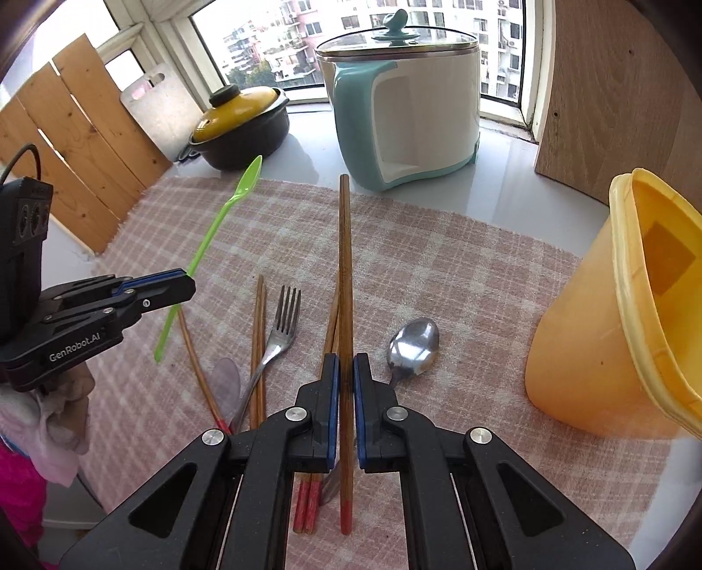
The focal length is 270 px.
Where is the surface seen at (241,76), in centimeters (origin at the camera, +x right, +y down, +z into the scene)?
(-24.1, -49.5, 43.9)

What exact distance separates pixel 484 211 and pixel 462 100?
113mm

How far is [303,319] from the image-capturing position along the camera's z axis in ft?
0.731

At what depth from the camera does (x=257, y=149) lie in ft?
1.108

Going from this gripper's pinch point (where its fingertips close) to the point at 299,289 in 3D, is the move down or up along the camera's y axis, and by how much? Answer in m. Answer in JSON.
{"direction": "up", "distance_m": 0.038}

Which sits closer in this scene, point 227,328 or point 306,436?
point 306,436

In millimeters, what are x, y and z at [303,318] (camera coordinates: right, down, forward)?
(-36, 22, 223)

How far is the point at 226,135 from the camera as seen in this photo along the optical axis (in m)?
0.289

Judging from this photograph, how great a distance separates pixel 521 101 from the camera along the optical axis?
0.267 m

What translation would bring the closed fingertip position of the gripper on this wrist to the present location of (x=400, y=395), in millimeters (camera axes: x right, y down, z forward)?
(38, 37, 49)

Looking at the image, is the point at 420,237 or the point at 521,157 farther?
the point at 521,157

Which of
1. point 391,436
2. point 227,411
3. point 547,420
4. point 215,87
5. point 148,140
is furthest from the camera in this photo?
point 215,87

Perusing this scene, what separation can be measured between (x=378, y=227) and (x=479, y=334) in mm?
132

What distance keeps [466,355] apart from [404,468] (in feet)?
0.444

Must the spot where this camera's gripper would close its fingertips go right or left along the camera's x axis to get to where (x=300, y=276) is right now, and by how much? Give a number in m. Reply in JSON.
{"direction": "left", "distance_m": 0.043}

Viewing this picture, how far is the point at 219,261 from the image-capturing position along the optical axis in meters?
0.278

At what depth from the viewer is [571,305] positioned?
10.9cm

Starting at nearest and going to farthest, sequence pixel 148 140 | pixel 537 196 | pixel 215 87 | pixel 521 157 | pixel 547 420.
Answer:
pixel 547 420 → pixel 537 196 → pixel 521 157 → pixel 148 140 → pixel 215 87

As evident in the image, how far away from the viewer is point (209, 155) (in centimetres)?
32.7

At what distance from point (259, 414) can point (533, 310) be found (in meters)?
0.235

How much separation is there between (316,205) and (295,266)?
7.8 cm

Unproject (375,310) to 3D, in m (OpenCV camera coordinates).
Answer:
(0.023, 0.015, 0.212)

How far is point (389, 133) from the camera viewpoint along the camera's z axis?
0.205 metres

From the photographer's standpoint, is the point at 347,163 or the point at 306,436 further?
the point at 347,163

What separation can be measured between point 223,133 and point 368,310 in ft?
0.967

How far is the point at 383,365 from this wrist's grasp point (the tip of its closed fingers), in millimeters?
70

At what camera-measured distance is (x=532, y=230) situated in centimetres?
21.3
